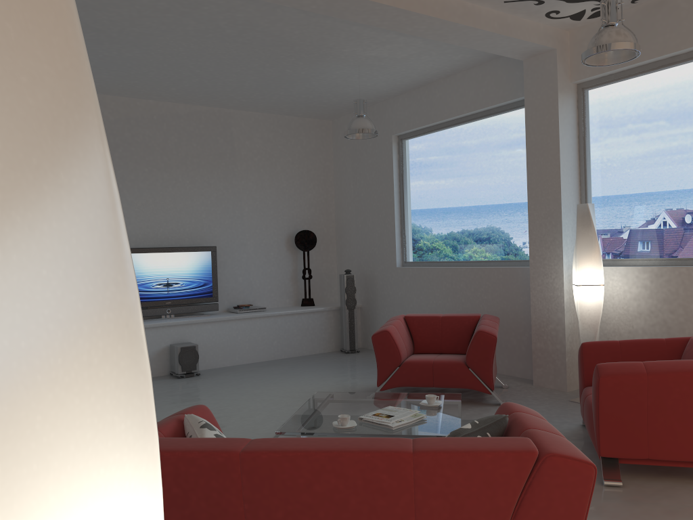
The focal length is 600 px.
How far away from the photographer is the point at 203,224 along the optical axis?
8232 mm

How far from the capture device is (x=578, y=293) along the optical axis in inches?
209

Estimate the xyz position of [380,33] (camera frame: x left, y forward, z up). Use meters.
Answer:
(-0.33, 5.74, 2.17)

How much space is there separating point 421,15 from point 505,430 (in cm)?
355

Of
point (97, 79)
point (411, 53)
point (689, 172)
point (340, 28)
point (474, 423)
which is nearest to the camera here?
point (474, 423)

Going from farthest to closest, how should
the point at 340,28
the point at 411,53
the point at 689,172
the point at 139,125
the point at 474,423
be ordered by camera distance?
the point at 139,125 → the point at 411,53 → the point at 340,28 → the point at 689,172 → the point at 474,423

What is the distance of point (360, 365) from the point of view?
7495mm

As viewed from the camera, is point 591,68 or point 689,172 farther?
point 591,68

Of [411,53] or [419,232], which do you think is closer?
[411,53]

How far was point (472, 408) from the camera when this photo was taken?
5.30 m

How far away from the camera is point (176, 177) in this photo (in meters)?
8.04

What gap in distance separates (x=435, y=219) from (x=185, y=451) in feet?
19.7

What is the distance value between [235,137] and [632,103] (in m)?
5.18

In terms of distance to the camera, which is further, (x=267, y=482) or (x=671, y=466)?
(x=671, y=466)

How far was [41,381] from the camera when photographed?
433 mm

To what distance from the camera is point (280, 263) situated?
29.2ft

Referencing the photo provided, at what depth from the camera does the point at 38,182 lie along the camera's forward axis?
1.50 ft

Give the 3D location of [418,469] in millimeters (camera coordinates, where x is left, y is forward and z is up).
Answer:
(-241, 2009, -701)

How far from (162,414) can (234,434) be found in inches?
41.0

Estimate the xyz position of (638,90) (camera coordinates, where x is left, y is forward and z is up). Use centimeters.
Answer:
(-265, 544, 154)

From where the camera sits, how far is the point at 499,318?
20.2 ft

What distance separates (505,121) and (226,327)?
4252 mm

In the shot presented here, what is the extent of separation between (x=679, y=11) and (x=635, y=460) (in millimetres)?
3710
